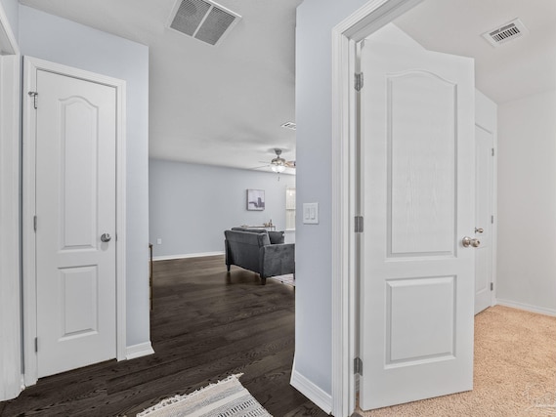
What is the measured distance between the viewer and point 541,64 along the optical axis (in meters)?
2.66

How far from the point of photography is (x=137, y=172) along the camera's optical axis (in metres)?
2.19

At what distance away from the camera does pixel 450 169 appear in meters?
1.74

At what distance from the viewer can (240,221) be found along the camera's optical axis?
27.5 feet

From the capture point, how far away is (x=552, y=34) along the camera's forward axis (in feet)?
7.14

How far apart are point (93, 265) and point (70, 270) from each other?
0.14 metres

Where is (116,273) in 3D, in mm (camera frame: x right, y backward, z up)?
(-1233, -2063, -500)

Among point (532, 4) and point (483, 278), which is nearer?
point (532, 4)

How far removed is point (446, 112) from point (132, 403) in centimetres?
256

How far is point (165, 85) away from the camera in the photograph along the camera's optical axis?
118 inches

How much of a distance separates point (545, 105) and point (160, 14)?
4.10 meters

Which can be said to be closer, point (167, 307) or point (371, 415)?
point (371, 415)

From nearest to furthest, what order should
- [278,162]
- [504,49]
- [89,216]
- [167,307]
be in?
[89,216] → [504,49] → [167,307] → [278,162]

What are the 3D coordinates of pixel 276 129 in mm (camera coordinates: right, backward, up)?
(-41, -4641, 1319)

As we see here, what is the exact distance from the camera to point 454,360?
1.74m

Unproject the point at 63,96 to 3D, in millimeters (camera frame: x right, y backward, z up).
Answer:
(-1495, -1860, 780)

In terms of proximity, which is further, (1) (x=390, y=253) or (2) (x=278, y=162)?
(2) (x=278, y=162)

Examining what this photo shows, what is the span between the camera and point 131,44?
7.11 feet

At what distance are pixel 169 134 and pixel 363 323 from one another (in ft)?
14.5

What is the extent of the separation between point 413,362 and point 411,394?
0.60ft

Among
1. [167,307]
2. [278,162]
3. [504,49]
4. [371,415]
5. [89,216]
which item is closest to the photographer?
[371,415]

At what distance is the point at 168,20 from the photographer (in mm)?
1940

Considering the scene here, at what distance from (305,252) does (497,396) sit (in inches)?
57.6
